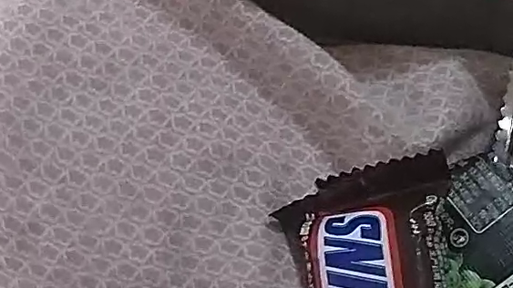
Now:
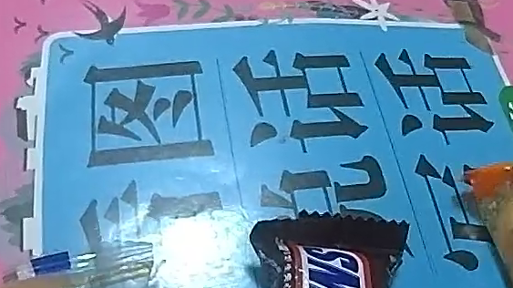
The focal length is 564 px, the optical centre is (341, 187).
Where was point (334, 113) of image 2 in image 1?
out of view
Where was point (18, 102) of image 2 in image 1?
out of view
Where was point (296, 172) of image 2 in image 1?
out of view
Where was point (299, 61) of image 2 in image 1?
out of view
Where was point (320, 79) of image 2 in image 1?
out of view
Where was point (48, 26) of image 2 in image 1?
out of view
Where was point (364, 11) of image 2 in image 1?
out of view
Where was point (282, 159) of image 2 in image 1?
out of view
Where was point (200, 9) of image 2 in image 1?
out of view
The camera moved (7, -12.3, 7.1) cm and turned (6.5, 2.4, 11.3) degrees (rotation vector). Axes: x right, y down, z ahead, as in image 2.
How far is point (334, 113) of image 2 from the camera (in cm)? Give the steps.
Same point in image 1: out of view, so can't triangulate
Depth ≈ 18.0 cm
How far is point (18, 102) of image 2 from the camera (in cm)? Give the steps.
Same point in image 1: out of view, so can't triangulate
Depth ≈ 15.3 cm
